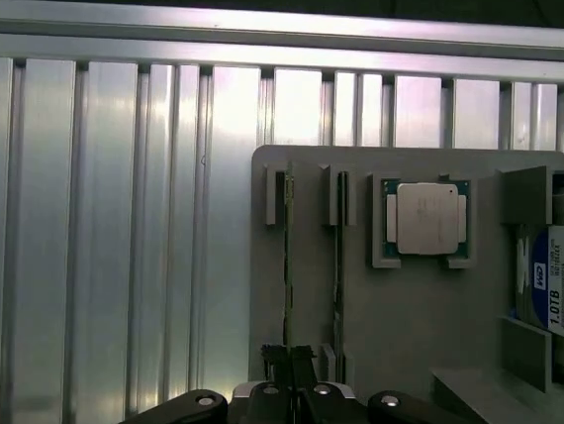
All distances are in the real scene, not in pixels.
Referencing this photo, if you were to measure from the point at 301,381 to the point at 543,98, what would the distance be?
0.26 meters

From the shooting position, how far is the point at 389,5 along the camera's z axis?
3.693ft

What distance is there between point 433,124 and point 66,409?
0.30 meters

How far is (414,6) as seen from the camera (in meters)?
1.13

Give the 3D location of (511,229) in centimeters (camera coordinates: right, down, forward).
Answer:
(14.7, 1.1, 25.4)

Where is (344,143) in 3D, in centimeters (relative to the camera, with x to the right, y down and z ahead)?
(4.1, -4.5, 25.5)

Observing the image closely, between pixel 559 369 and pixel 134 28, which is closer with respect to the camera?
pixel 559 369

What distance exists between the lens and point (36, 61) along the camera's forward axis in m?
0.24

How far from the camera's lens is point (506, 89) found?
0.877 feet

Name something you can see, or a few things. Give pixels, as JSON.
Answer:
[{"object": "ram", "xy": [288, 258]}]

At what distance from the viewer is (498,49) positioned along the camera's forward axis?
0.26 metres

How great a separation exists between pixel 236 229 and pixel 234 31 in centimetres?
12.8

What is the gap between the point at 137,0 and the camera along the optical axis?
106.4 centimetres

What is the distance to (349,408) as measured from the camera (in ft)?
0.32

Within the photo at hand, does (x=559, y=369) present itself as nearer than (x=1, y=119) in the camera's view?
Yes

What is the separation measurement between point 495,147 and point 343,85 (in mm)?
108

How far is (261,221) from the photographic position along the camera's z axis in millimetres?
243
